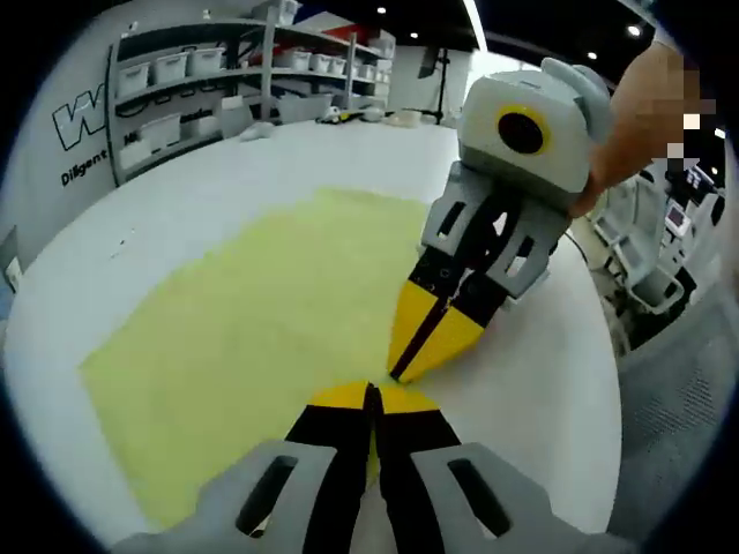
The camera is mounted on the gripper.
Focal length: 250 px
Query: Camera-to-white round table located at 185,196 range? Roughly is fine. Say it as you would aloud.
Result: three hundred thirteen millimetres
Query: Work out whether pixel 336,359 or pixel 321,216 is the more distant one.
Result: pixel 321,216
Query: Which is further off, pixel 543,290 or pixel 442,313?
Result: pixel 543,290
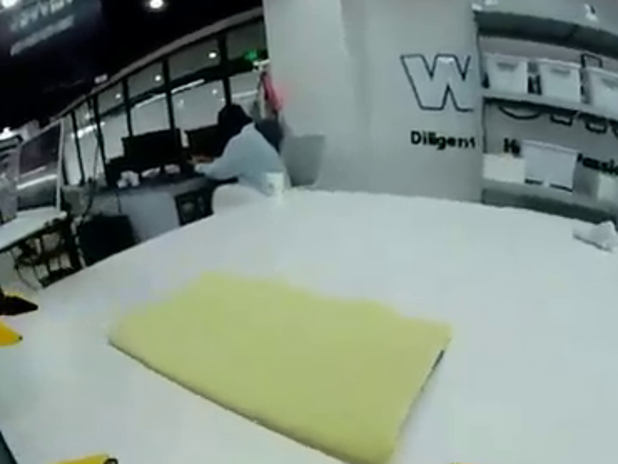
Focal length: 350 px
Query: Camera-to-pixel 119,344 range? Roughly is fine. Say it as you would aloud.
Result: three hundred eighty millimetres
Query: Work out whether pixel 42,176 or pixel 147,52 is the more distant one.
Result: pixel 147,52
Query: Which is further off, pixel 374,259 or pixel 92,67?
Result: pixel 92,67
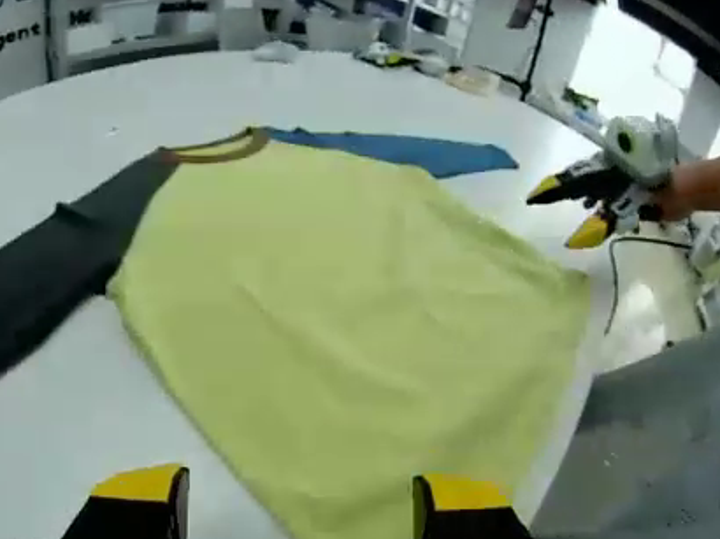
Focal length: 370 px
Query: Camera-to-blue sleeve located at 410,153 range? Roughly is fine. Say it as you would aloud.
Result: five hundred four millimetres
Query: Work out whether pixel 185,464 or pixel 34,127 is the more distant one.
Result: pixel 34,127
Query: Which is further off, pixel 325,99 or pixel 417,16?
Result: pixel 417,16
